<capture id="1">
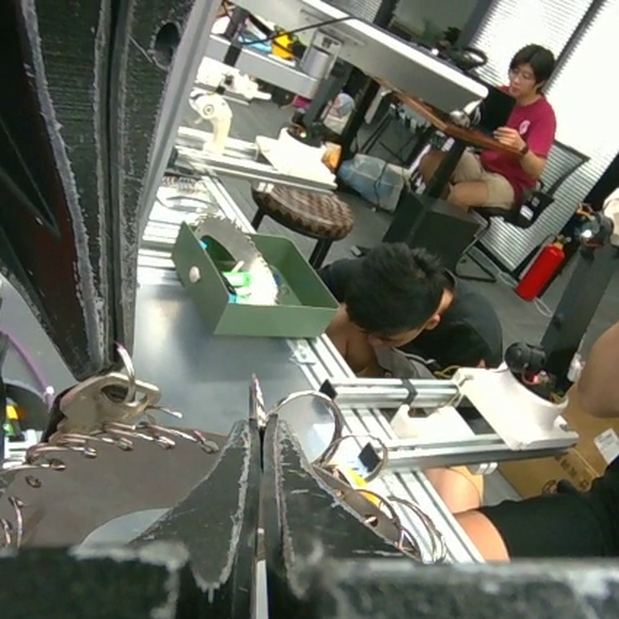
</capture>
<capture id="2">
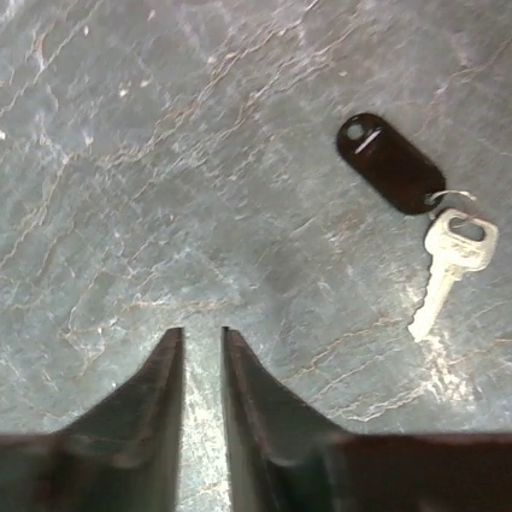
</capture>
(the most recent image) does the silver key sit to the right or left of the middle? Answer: right
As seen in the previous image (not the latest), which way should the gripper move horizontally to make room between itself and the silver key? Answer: right
